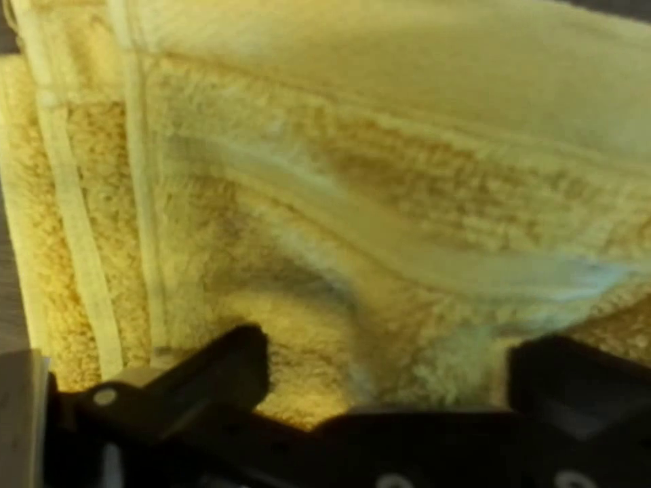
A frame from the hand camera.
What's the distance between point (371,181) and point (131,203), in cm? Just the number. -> 5.8
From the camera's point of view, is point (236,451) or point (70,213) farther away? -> point (70,213)
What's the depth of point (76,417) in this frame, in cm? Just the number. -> 8.9
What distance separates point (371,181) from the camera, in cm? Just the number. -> 11.6
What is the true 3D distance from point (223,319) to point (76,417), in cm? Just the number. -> 4.8
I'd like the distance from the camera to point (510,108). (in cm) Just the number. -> 11.3
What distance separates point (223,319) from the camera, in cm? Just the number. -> 13.1
